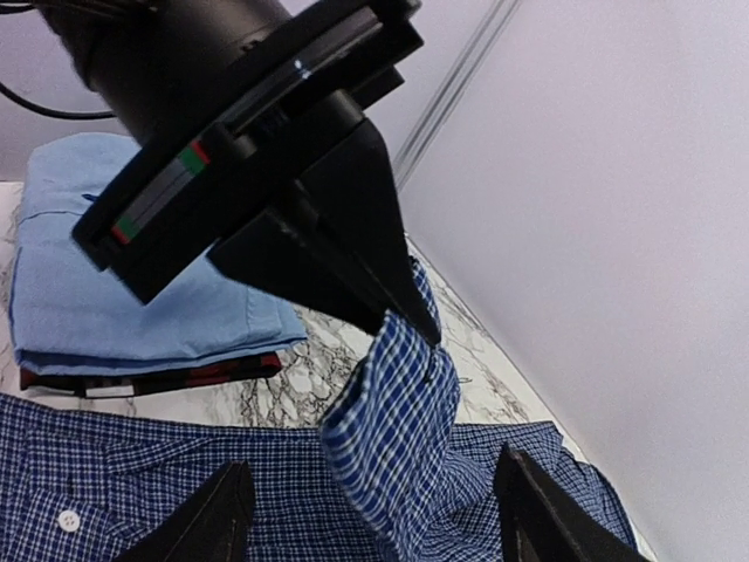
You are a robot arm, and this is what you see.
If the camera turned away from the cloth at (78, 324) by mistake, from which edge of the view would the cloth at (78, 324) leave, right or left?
Left.
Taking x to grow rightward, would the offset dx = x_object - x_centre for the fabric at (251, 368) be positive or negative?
Negative.
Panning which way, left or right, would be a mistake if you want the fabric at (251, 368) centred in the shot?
Right.
